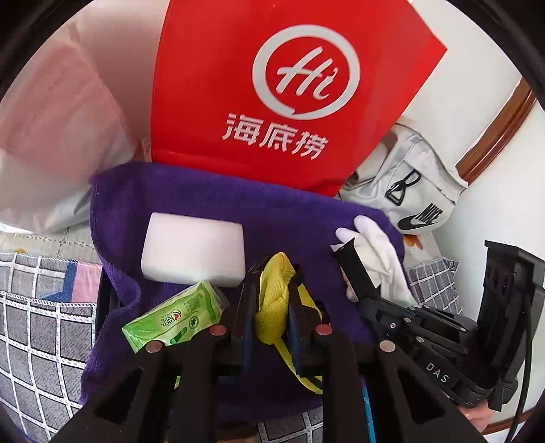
the spot at pixel (186, 101) distance from lens	13 centimeters
camera proximity the spot at pixel (326, 349) vs the spot at pixel (122, 239)	The spot at pixel (326, 349)
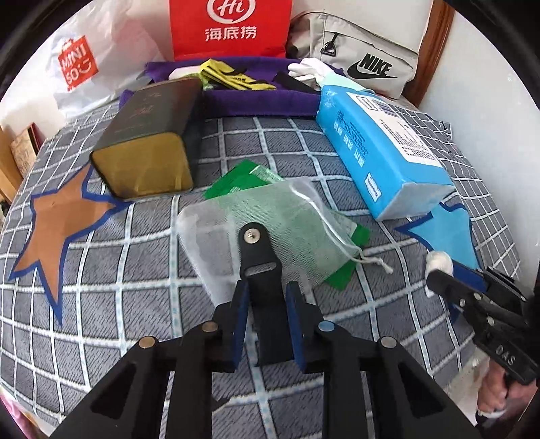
the spot at pixel (424, 290) distance from lens	14 centimeters
camera proximity the spot at pixel (340, 194) vs the spot at pixel (365, 365)	The spot at pixel (365, 365)
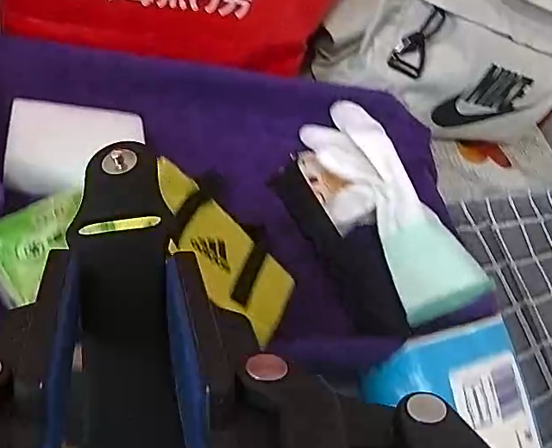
the spot at pixel (522, 413) distance from lens	28 centimeters
camera proximity the spot at pixel (229, 164) vs the spot at pixel (454, 223)	The spot at pixel (229, 164)
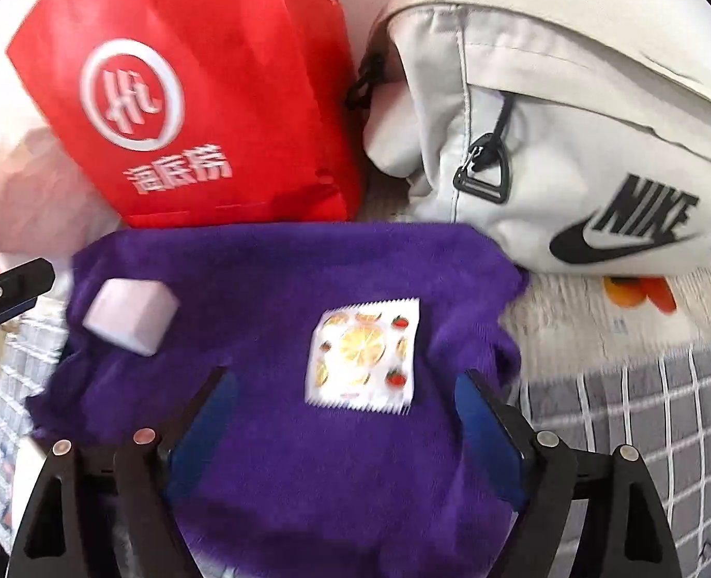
the spot at pixel (389, 448) distance from lens	15 centimeters
camera proximity the spot at pixel (428, 223) vs the spot at pixel (532, 71)	The spot at pixel (532, 71)
